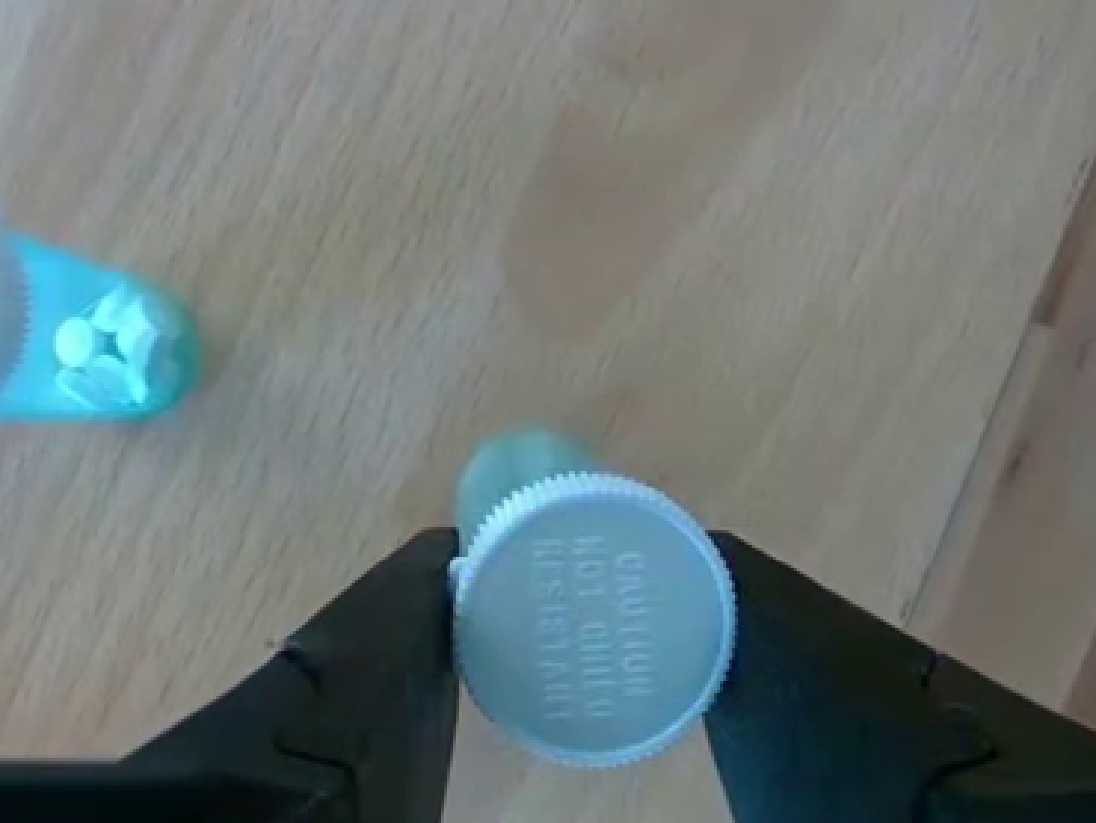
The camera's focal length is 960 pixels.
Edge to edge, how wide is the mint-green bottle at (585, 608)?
Around 2.8 cm.
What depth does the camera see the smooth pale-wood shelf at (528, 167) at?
Around 14.9 cm.
